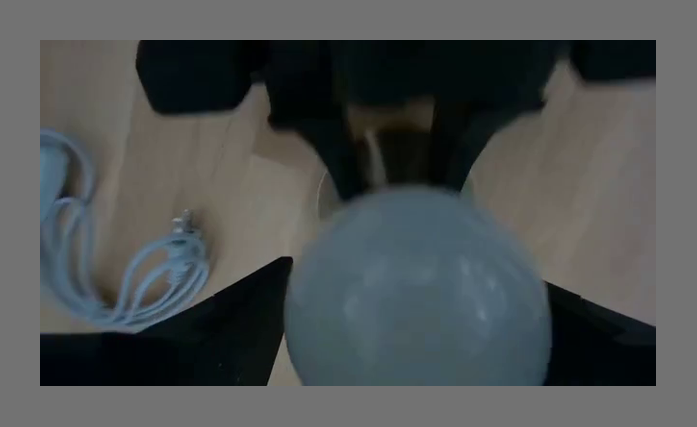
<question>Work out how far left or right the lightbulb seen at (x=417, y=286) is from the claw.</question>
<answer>right by 3mm</answer>
